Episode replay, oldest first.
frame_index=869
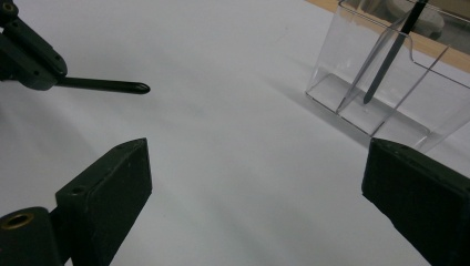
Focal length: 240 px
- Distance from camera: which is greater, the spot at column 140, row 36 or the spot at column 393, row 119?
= spot at column 140, row 36
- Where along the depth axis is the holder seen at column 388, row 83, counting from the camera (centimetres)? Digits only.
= 19.9
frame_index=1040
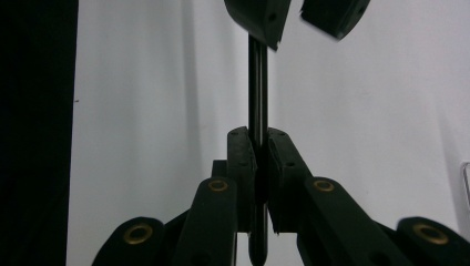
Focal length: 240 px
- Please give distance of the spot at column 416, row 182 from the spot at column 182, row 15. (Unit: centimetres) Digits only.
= 22.4
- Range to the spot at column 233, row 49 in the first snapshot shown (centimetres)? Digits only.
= 32.1
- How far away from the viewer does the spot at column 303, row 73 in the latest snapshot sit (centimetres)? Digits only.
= 18.2
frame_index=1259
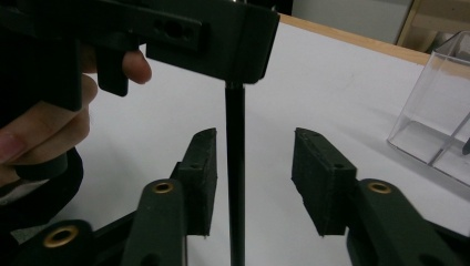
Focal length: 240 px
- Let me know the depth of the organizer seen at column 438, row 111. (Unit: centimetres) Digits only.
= 20.0
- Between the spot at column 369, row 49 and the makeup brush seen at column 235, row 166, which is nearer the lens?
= makeup brush seen at column 235, row 166
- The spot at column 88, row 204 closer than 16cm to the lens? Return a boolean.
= False
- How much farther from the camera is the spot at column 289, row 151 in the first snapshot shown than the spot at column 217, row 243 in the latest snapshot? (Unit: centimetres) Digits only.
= 4.0
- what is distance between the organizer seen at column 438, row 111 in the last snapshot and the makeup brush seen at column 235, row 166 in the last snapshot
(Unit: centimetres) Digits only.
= 20.9
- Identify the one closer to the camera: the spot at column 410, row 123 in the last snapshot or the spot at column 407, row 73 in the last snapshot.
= spot at column 410, row 123 in the last snapshot
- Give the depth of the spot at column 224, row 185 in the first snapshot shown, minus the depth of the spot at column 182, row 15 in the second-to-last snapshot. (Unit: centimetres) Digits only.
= 4.3
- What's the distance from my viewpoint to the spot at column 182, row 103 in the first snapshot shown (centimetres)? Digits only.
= 25.8
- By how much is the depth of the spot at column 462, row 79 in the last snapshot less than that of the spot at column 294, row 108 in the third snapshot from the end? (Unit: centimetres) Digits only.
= 8.4
